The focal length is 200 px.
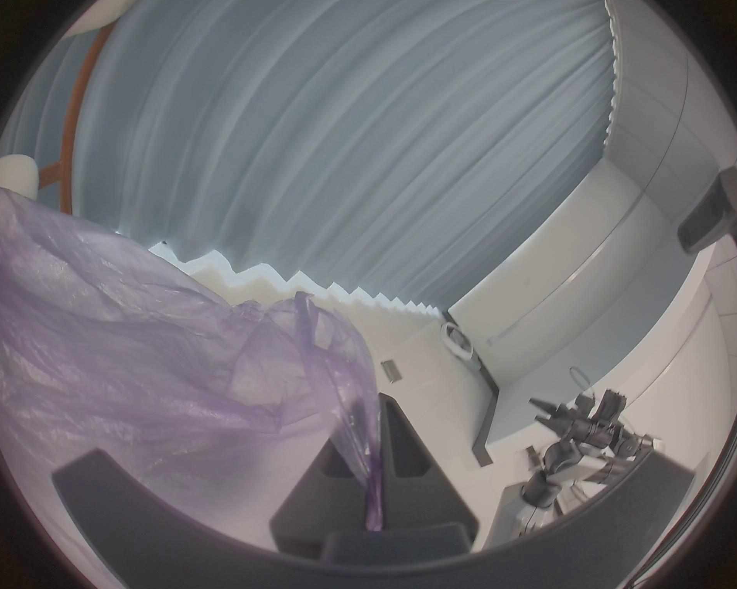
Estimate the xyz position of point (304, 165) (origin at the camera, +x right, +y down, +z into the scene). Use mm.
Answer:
(-196, -394, 532)

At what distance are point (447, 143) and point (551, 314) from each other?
6.594 feet

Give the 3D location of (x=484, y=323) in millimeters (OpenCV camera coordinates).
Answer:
(1305, 322, 2044)

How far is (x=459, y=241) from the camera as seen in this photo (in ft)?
4.221

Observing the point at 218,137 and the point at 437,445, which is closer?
the point at 218,137

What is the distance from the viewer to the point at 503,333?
75.23 inches

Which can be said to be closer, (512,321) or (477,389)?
(477,389)

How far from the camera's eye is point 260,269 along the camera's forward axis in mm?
871

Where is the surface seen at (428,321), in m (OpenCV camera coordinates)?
(0.578, 0.259, 1.881)

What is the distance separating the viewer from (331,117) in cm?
43.6

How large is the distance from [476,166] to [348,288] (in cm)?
94.6

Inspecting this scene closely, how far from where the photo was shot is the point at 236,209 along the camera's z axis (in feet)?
1.911

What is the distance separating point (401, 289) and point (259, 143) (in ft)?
4.171

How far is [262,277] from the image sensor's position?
85.4 centimetres

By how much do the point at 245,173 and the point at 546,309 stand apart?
2557 mm

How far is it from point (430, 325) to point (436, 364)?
52.8cm

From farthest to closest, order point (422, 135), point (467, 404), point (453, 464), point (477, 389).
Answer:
point (477, 389), point (467, 404), point (453, 464), point (422, 135)

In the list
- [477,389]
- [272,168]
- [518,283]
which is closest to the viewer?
[272,168]

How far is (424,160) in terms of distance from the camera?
2.277ft

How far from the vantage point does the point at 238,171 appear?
0.475 meters

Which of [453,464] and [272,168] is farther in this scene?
[453,464]

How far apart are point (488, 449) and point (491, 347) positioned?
133.1cm

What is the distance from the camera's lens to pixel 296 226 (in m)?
0.738
